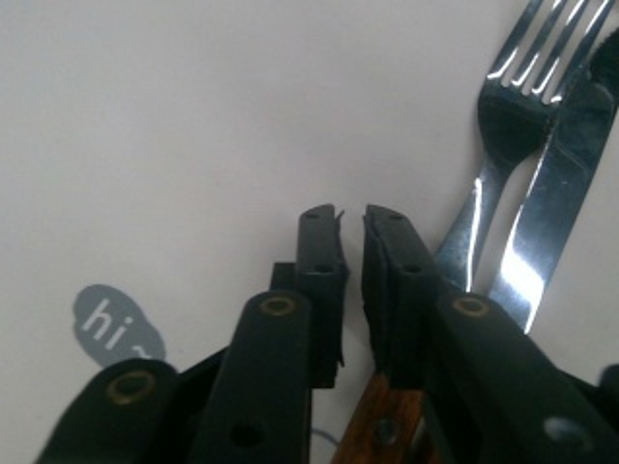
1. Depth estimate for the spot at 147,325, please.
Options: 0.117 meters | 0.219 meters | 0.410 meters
0.117 meters
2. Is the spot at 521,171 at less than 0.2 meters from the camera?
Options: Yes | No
Yes
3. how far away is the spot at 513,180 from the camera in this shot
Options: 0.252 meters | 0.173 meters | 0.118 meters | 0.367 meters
0.118 meters
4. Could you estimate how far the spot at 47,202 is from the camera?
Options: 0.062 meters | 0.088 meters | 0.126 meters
0.126 meters
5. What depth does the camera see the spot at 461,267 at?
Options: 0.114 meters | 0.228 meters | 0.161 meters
0.114 meters
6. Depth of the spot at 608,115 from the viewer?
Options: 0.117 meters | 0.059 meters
0.117 meters
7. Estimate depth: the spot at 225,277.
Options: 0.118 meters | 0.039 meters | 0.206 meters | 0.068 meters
0.118 meters
